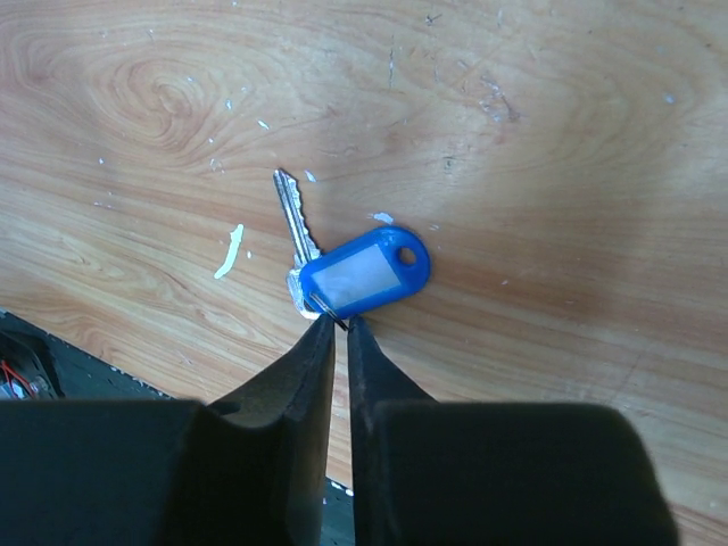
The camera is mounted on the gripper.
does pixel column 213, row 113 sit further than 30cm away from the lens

no

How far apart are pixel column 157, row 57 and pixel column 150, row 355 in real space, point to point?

16.2cm

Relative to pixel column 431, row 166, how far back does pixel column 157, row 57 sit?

3.0cm

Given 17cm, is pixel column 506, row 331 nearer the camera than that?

yes

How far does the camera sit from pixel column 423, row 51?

10.1cm

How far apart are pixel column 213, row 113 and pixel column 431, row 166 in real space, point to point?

7.5cm

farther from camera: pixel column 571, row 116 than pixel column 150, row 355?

no

